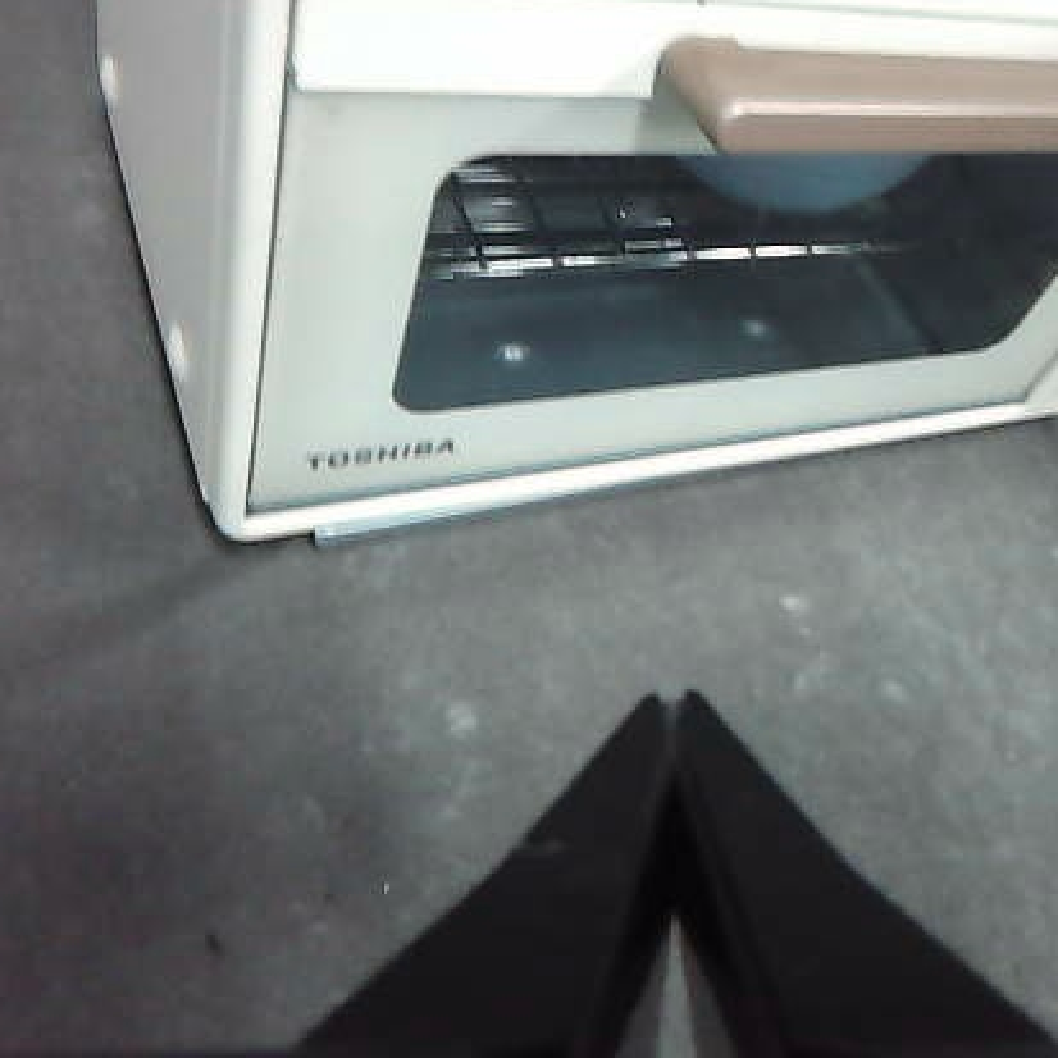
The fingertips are 20.6 cm off the tabletop.
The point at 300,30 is 19.2 cm above the tabletop.
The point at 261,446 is 6.6 cm above the tabletop.
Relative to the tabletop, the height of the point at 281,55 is 18.5 cm.
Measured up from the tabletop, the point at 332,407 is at 7.9 cm.
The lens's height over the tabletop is 31.2 cm.
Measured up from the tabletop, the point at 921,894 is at 0.0 cm.
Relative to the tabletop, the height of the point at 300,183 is 15.5 cm.
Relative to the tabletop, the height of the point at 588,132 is 16.8 cm.
